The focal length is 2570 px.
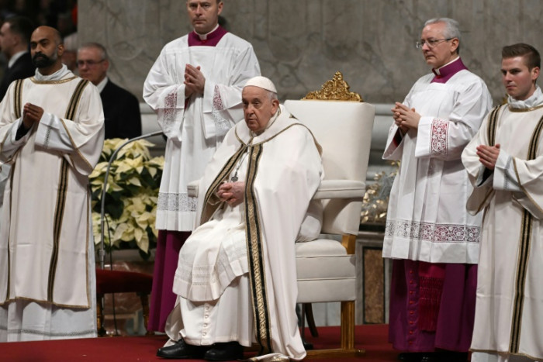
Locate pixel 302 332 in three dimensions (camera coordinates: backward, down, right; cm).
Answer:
(-1576, 93, 19)

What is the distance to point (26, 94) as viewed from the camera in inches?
628

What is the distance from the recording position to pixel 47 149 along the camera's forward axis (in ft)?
51.6

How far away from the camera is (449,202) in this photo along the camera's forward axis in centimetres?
1403

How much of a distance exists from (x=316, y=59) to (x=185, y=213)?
16.5 ft

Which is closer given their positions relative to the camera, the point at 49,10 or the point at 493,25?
the point at 493,25

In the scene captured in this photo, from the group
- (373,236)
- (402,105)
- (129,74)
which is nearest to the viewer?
(402,105)

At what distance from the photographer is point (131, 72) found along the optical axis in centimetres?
2195

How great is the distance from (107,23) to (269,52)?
206 centimetres

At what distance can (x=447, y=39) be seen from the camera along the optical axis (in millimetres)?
14180

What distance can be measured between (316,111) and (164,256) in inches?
55.2

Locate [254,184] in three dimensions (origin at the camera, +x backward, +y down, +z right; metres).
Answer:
(-13.95, 0.02, -0.09)

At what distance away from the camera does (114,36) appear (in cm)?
2214

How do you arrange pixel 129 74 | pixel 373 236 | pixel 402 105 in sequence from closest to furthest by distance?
pixel 402 105 → pixel 373 236 → pixel 129 74

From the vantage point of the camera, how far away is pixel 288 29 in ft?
67.7

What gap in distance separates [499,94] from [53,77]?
12.3ft

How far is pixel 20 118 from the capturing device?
51.1 ft

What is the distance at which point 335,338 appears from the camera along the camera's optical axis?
15906 mm

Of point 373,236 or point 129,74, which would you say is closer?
point 373,236

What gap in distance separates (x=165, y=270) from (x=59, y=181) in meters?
0.88

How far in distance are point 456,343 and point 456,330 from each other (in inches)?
2.8

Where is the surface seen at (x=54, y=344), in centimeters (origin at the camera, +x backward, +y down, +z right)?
(-1490, 95, -126)
